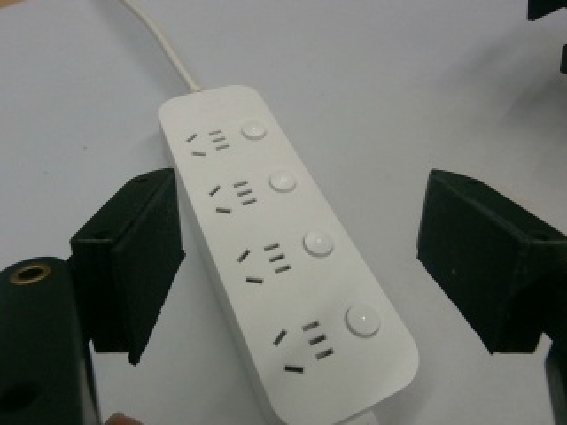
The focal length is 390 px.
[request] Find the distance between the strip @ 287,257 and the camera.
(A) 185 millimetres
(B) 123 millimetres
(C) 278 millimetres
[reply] A
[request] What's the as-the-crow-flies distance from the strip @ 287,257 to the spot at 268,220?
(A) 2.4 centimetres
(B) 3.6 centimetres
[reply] A
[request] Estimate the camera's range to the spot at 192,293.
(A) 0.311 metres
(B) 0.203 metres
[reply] B
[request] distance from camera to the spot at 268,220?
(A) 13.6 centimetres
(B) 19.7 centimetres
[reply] B
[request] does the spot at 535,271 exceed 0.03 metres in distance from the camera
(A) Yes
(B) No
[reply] A
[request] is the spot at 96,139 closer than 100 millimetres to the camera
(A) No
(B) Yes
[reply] A
